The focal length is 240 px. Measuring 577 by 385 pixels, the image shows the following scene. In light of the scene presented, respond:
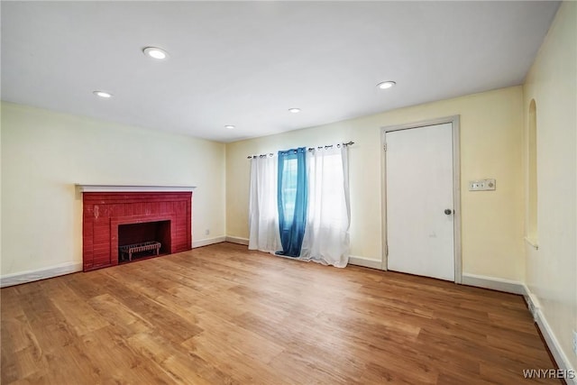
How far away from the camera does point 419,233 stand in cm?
317

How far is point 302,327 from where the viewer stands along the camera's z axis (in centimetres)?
202

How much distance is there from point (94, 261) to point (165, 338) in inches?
102

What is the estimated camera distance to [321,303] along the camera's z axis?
2465mm

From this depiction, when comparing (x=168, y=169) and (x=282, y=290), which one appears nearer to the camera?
(x=282, y=290)

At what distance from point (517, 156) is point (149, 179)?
5333 mm

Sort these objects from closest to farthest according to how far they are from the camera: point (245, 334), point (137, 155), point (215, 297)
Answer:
point (245, 334), point (215, 297), point (137, 155)

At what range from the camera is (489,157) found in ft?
8.97

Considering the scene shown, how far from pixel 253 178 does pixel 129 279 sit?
2.67 metres

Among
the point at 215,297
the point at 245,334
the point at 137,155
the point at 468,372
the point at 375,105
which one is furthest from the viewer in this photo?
the point at 137,155

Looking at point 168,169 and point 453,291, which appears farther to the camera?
point 168,169

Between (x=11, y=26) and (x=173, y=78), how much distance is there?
1.07 meters

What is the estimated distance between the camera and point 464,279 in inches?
113

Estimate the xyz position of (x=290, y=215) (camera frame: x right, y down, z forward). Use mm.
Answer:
(42, 434, 4355)

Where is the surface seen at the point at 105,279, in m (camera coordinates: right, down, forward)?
(-2.45, 1.16, 3.16)

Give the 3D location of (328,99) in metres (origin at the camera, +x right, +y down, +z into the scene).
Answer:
(0.50, -1.17, 2.95)

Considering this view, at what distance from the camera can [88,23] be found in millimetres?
1599

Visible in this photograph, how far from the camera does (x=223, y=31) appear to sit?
169 centimetres

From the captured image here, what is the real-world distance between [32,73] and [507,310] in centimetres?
506

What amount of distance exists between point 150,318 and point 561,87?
3.59 meters

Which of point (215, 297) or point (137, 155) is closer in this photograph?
point (215, 297)

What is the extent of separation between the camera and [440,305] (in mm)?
2385

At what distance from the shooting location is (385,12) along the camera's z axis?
1.51m
